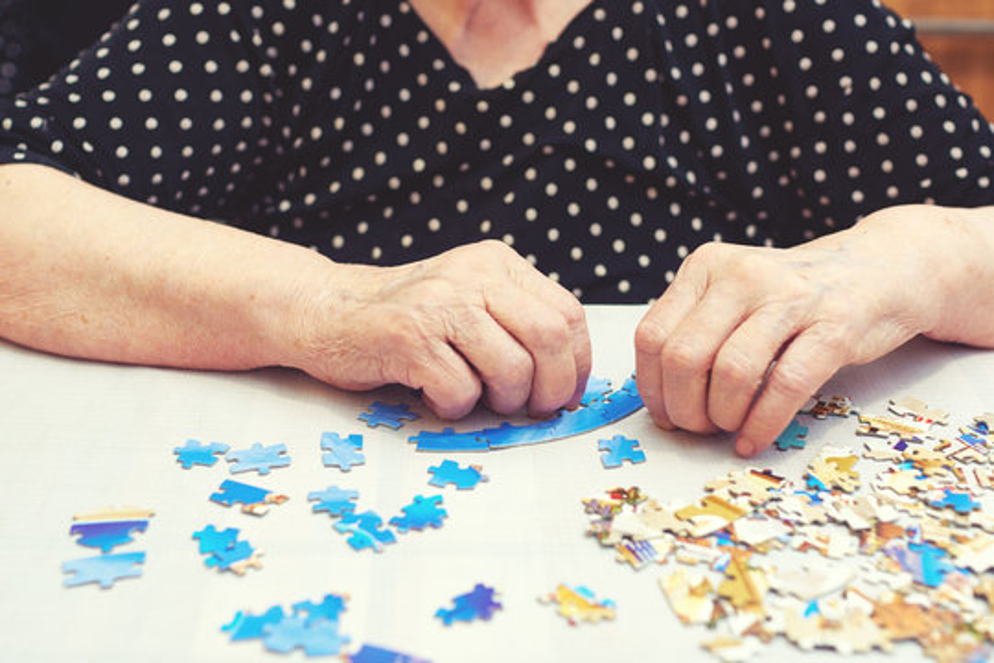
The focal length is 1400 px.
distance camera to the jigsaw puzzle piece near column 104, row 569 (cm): 51.5
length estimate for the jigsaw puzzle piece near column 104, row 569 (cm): 3.0
